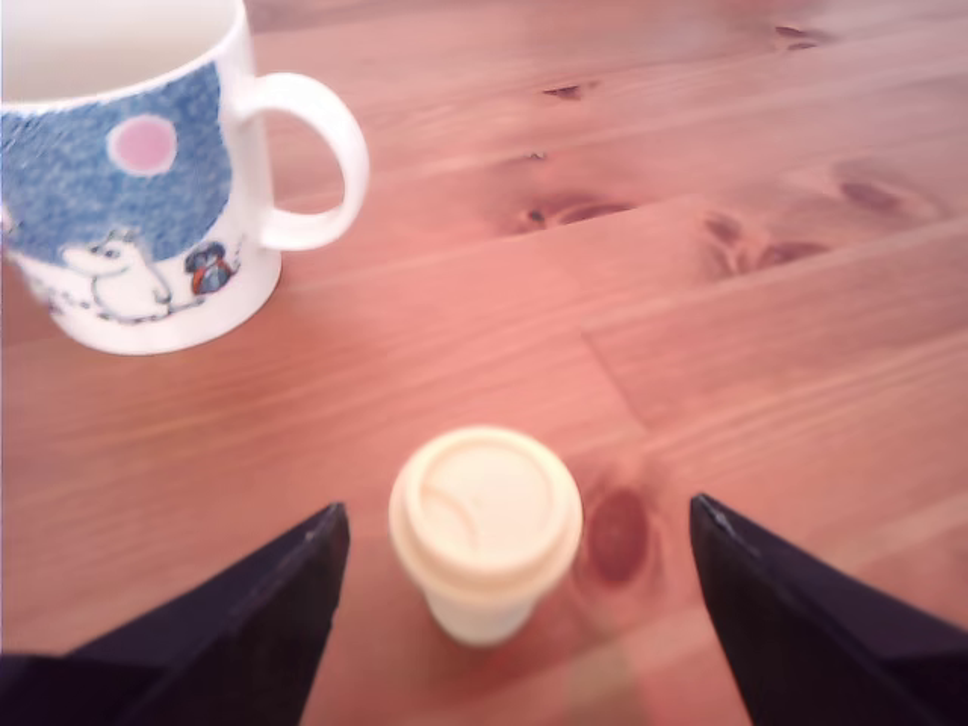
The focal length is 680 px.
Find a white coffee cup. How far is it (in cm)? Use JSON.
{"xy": [486, 505], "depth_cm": 13.0}
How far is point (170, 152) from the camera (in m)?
0.161
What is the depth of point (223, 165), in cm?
17.6
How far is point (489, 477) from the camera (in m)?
0.134
